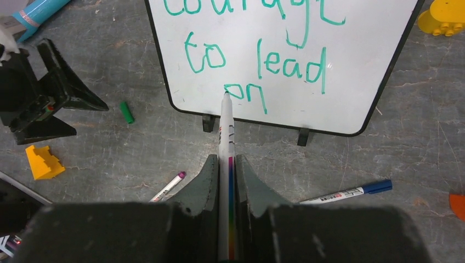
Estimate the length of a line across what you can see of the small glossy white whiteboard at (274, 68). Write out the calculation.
Real size ≈ 29.7 cm
Edge pixels: (162, 68), (391, 68)
Apparent size = 391 − 162 = 229 px
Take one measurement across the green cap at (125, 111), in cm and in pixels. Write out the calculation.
Real size ≈ 4.7 cm
Edge pixels: (121, 101), (131, 123)
Apparent size = √((131 − 121)² + (123 − 101)²) = 24 px
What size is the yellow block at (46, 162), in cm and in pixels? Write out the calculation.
Real size ≈ 6.3 cm
Edge pixels: (41, 147), (51, 178)
Apparent size = √((51 − 41)² + (178 − 147)²) = 33 px
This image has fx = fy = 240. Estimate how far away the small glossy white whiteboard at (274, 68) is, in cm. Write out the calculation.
Distance from the camera = focal length × real size / apparent size = 240 × 29.7 / 229 = 31.1 cm
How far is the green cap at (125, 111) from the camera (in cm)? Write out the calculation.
Distance from the camera = focal length × real size / apparent size = 240 × 4.7 / 24 = 47.0 cm
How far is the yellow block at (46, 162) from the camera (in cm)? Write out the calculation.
Distance from the camera = focal length × real size / apparent size = 240 × 6.3 / 33 = 45.8 cm
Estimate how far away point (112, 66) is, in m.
0.463
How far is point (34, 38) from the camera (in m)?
0.511
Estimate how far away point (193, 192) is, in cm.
8.7
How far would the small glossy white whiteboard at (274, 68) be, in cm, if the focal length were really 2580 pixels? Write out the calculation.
Distance from the camera = focal length × real size / apparent size = 2580 × 29.7 / 229 = 334.6 cm
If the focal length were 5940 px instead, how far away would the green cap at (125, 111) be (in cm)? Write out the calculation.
Distance from the camera = focal length × real size / apparent size = 5940 × 4.7 / 24 = 1163.2 cm
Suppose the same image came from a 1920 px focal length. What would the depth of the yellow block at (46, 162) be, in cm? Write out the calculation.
Distance from the camera = focal length × real size / apparent size = 1920 × 6.3 / 33 = 366.5 cm
